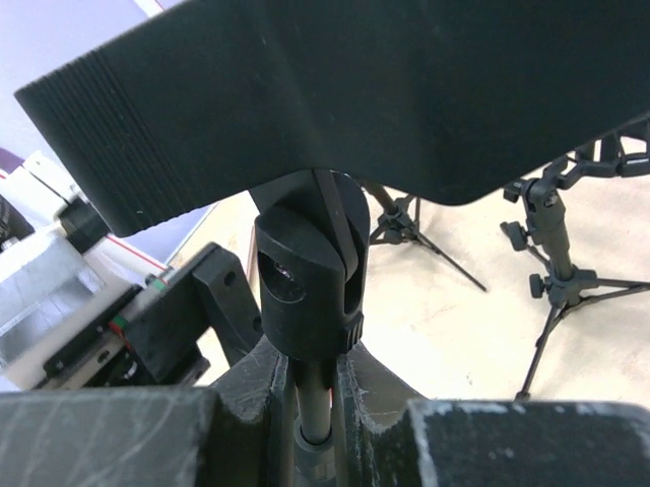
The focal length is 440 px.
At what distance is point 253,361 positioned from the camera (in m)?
0.099

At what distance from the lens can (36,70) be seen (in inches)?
24.55

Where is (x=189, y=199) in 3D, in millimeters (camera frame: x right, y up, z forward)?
(-24, 8, 76)

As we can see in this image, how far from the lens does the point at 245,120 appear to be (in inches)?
2.75

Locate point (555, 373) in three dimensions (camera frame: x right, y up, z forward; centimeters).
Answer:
(20.7, -11.8, 39.5)

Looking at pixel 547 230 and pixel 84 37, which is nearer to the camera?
pixel 547 230

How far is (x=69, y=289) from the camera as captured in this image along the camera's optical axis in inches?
6.23

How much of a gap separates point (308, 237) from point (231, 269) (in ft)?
0.434

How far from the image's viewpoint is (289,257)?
82mm

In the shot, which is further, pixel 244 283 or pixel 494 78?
pixel 244 283

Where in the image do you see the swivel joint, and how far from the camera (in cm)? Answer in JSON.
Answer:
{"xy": [309, 274], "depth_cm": 8.4}

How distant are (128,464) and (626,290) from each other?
1.420ft

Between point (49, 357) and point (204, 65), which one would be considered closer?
point (204, 65)

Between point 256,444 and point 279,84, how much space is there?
0.050 meters

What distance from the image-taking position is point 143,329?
0.190m

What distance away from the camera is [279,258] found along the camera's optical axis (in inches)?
3.29

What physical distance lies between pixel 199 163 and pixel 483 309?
435 mm

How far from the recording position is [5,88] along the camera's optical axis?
0.613 m
